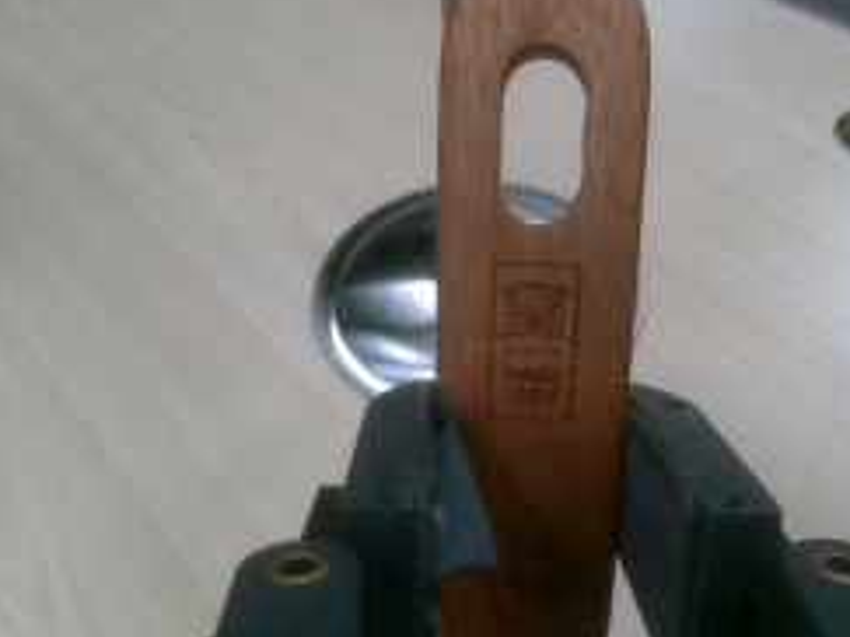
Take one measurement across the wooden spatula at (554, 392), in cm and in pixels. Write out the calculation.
Physical size: about 2.2 cm
Endpoints: (441, 388), (622, 395)
Size in pixels = sqrt((622 - 441)^2 + (395 - 388)^2) = 181 px
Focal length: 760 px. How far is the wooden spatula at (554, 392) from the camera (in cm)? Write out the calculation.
Depth = focal length * physical size / size in pixels = 760 * 2.2 / 181 = 9.2 cm
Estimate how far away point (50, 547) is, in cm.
28.1
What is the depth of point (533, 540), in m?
0.09
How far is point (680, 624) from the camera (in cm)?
7.6
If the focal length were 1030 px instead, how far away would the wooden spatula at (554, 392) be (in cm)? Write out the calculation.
Depth = focal length * physical size / size in pixels = 1030 * 2.2 / 181 = 12.5 cm
